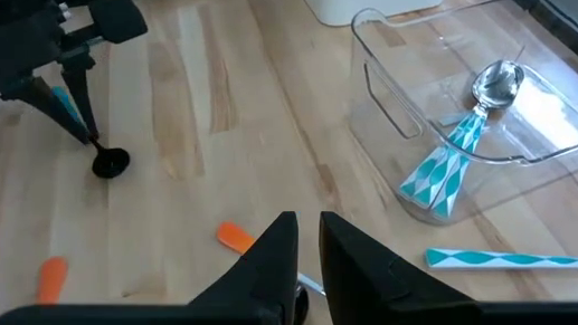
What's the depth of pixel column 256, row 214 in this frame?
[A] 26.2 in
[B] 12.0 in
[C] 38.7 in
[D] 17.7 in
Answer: [B] 12.0 in
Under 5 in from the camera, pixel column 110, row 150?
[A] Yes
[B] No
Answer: [B] No
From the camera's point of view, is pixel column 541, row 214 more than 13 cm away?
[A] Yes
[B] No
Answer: [A] Yes
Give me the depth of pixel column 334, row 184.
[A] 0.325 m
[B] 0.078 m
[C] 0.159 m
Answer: [A] 0.325 m
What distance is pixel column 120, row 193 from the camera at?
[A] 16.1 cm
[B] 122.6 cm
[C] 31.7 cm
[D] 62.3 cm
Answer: [C] 31.7 cm
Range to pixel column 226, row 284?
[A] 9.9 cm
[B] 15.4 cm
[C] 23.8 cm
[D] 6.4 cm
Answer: [D] 6.4 cm
